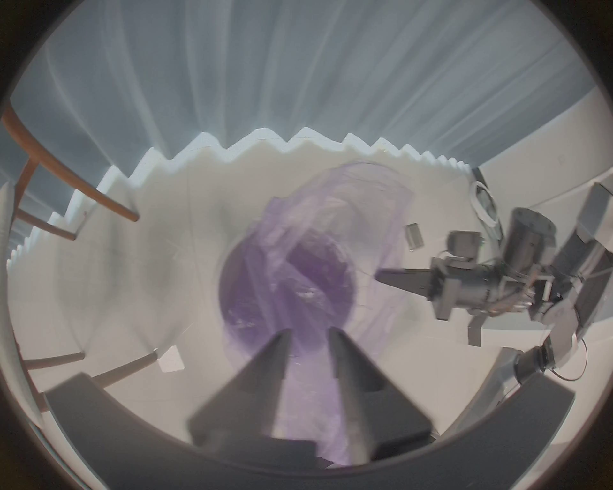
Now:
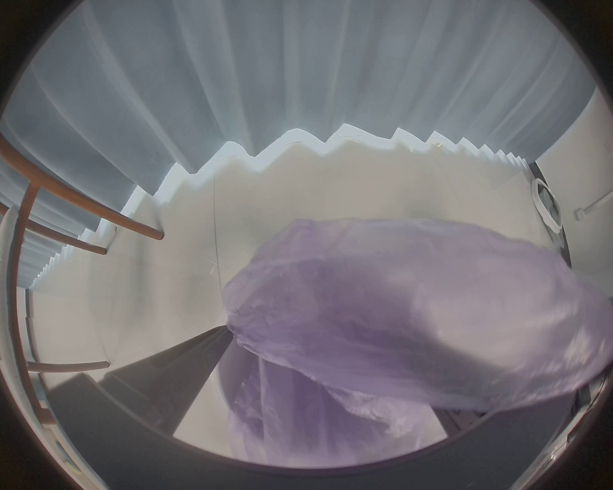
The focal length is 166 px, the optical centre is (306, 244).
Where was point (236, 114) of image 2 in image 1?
[217, 113]
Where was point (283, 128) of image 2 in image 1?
[253, 126]
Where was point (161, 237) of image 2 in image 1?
[136, 219]
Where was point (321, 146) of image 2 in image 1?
[283, 145]
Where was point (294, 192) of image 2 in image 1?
[259, 182]
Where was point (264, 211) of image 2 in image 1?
[234, 196]
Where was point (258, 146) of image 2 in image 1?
[230, 139]
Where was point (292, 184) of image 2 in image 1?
[258, 175]
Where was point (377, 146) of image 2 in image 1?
[331, 148]
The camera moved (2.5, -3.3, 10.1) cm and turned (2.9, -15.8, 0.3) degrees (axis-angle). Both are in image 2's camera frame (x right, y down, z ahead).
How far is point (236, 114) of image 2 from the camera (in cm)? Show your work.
Match in image 1: (217, 113)
Lens distortion: too large to triangulate
Depth by eye: about 29.3 cm
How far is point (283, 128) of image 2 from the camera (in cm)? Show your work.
Match in image 1: (253, 126)
Lens distortion: too large to triangulate
Depth by eye: about 43.0 cm
